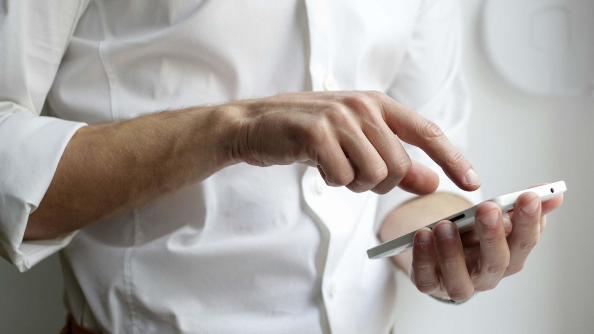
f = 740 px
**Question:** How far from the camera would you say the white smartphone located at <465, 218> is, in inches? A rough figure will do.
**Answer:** 18

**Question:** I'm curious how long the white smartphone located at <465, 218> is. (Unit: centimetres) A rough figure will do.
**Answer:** 13

